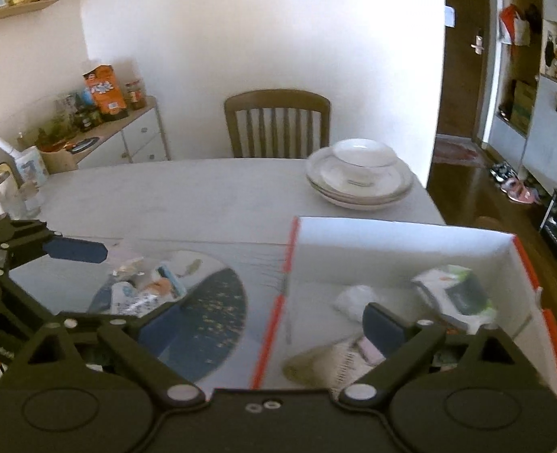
Which is nearer in depth, the packets at (146, 287) or the spot at (132, 96)? -> The packets at (146, 287)
Quick sanity check: the spot at (444, 77) more than 5000 millimetres out from the camera? Reply YES or NO. -> NO
which of the spot at (254, 9) and the spot at (116, 310) does the camera see from farther away -> The spot at (254, 9)
In terms of depth, which comes first from the camera: the spot at (90, 198) or the round mat at (206, 311)? -> The round mat at (206, 311)
the spot at (156, 297) vs the spot at (197, 140), which is further away -> The spot at (197, 140)
Can you measure the packets at (146, 287) to the spot at (254, 9) (mm)? A rough figure will do. Write numbers in words. -> One thousand one hundred twenty-eight millimetres
